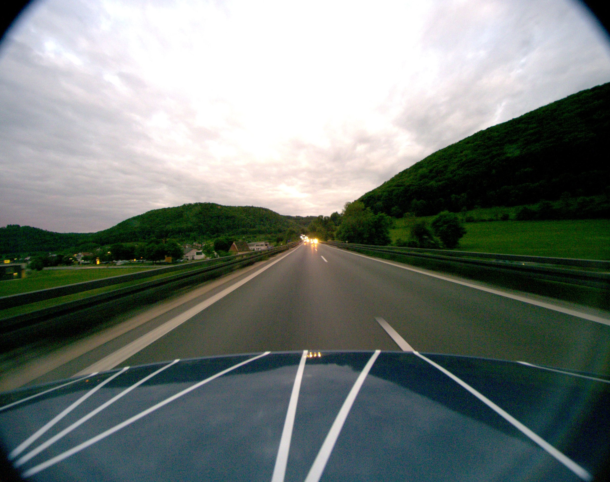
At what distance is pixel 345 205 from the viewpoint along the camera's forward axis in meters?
71.7

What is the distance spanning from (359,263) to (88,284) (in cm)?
6484

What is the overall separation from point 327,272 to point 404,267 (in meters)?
4.97

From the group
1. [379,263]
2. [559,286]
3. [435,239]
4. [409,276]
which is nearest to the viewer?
[559,286]

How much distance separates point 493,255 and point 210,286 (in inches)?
2960

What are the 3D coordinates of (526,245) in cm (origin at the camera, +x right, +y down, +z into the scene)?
(7677, 70, 7463)

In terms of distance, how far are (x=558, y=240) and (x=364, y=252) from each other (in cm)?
10387

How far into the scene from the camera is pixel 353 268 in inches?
524

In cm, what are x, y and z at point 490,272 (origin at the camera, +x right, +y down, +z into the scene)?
(585, 92, 681)

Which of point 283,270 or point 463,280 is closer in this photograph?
point 463,280

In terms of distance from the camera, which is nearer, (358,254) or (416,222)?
(358,254)

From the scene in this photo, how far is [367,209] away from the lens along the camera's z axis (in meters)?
62.9

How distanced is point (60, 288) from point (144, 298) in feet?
206

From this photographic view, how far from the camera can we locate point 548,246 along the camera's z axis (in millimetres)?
68645

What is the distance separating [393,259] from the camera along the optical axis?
52.5ft

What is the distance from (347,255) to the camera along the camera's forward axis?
24.0 metres

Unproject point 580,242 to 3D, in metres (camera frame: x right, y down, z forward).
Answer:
(89.13, -0.37, 69.50)

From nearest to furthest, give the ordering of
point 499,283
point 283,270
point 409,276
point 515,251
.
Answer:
1. point 499,283
2. point 409,276
3. point 283,270
4. point 515,251

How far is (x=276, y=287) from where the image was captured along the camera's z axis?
7988mm

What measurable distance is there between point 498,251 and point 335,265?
8067cm

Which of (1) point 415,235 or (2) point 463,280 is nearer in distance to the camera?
(2) point 463,280

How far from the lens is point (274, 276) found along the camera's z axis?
34.6ft

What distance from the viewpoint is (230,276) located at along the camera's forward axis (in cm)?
1084
